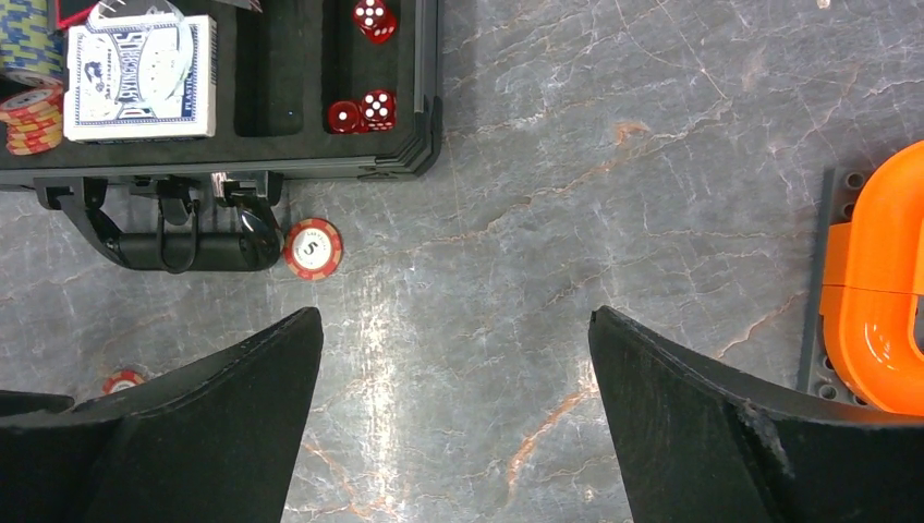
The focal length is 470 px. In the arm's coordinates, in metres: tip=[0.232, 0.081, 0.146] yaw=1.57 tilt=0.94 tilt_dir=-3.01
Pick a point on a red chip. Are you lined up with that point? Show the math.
Red chip: pixel (313, 251)
Where the gripper would land, going straight down: (497, 300)
Gap right in the picture ≈ -0.118 m
Gap up in the picture ≈ 0.031 m
Picture right, in the arm's axes = (cos(yaw), sin(yaw)) = (cos(1.57), sin(1.57)) = (0.001, 1.000)
Picture up, in the arm's axes = (-sin(yaw), cos(yaw)) = (-1.000, 0.001)
Move = gap right * picture right + gap up * picture up = -0.118 * (0.001, 1.000) + 0.031 * (-1.000, 0.001) = (-0.031, -0.118) m
New position = tip + move = (0.232, 0.081) + (-0.031, -0.118) = (0.201, -0.037) m
Length of the move = sqrt((-0.031)^2 + (-0.118)^2) = 0.122 m
Lined up (within 0.02 m)? 0.122 >= 0.02, so no
